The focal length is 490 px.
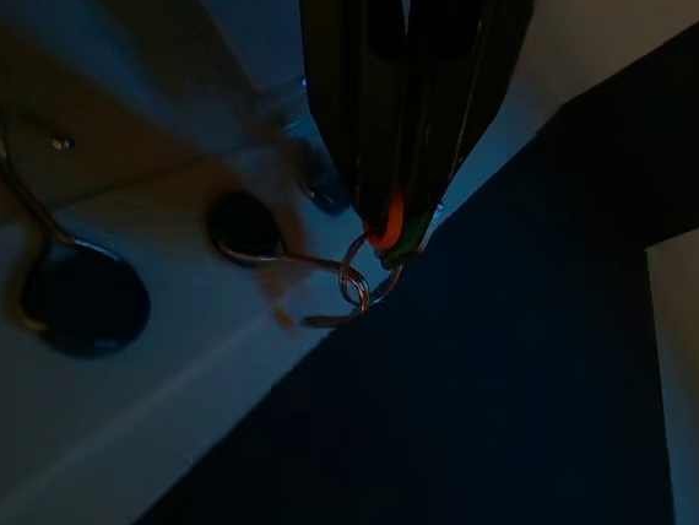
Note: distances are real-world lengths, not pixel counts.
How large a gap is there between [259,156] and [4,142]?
62 mm

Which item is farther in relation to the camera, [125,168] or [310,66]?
[125,168]

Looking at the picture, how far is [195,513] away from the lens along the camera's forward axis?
88mm

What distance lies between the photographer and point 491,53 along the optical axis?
0.222ft

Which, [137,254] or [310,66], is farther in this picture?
[137,254]

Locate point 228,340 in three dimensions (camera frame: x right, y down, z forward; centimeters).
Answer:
(-2.7, 1.7, 10.6)

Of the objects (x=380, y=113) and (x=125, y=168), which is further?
(x=125, y=168)

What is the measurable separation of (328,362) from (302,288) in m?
0.021

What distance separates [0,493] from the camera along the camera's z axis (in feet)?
0.224

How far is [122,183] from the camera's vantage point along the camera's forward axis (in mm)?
99

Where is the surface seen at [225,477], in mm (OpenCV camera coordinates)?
(-25, 44, 95)

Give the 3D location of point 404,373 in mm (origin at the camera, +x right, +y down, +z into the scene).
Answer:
(17, 35, 152)

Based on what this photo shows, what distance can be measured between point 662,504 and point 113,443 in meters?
0.333

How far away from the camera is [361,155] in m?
0.080

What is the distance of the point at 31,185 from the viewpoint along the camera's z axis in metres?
0.085

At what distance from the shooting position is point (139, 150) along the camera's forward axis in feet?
0.346

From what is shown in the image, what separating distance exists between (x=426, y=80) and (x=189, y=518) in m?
0.086

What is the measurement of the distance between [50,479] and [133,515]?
1.5cm

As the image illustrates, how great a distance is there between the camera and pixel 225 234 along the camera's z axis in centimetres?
11.3

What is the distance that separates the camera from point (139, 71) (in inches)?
4.48

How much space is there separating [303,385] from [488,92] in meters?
0.079
